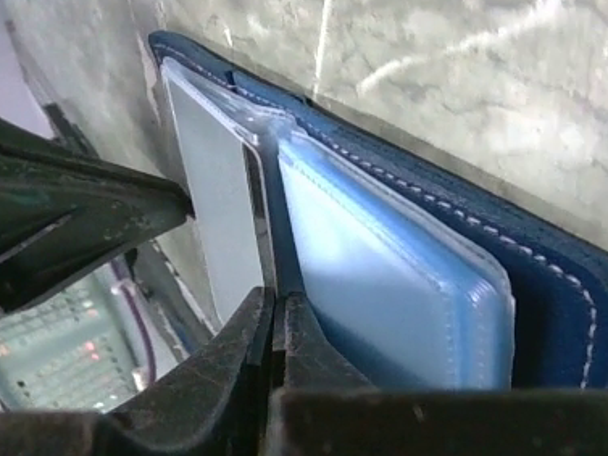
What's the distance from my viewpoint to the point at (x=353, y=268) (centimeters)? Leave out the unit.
10.6
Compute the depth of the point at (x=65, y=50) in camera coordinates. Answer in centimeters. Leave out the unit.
39.0
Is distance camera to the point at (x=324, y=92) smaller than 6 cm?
Nope
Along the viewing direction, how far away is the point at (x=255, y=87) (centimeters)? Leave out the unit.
13.7
